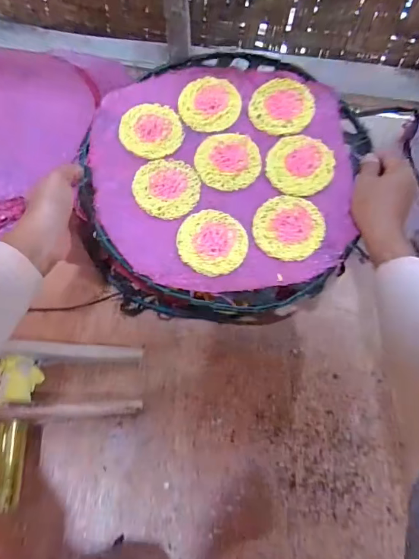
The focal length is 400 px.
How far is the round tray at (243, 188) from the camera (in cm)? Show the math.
Edges: (78, 149), (371, 148)
Physical size: about 35.5 cm
Size in pixels = sqrt((371 - 78)^2 + (149 - 148)^2) = 293 px
Depth = focal length * physical size / size in pixels = 400 * 35.5 / 293 = 48.5 cm
